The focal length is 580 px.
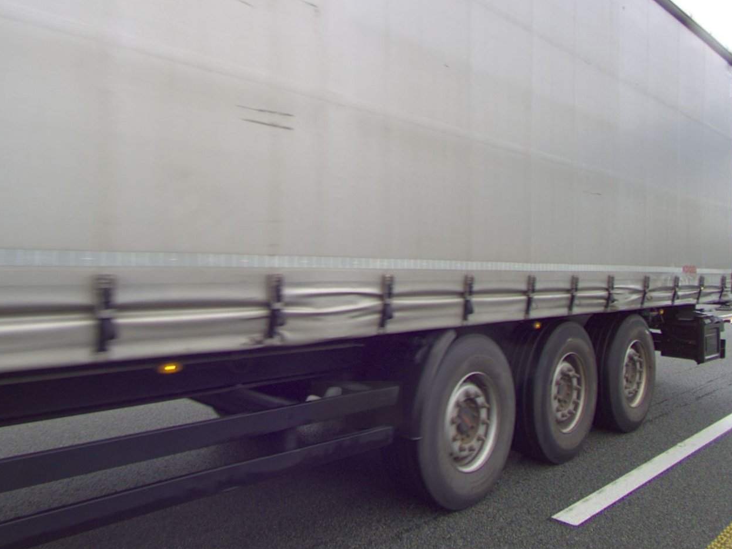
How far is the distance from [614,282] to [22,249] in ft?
14.7

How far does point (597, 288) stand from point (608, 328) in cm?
70

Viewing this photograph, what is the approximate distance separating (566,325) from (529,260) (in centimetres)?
94

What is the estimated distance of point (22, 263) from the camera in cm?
170

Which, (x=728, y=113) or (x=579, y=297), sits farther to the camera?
(x=728, y=113)

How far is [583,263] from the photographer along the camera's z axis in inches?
179

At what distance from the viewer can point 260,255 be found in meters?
2.28

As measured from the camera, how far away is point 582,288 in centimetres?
456

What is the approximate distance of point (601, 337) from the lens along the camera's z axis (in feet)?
17.2

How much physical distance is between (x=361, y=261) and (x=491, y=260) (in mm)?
1190

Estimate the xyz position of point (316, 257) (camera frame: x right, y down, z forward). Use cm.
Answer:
(-22, -7, 249)

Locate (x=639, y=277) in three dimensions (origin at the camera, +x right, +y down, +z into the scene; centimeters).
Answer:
(236, 2, 542)

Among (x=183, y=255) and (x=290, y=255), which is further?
(x=290, y=255)

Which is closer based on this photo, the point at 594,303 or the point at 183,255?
the point at 183,255

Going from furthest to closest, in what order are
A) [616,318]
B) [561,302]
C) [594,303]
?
[616,318] → [594,303] → [561,302]

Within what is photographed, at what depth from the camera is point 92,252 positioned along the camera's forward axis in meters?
1.80

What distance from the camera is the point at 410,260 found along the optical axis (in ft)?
9.85

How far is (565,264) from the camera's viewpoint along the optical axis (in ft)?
14.2

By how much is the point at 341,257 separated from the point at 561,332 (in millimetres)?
2465

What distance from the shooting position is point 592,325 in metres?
5.05

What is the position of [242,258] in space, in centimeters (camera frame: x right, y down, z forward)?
(-48, -6, 223)

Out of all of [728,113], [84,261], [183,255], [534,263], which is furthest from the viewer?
[728,113]

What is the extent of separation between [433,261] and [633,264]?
2.84 meters
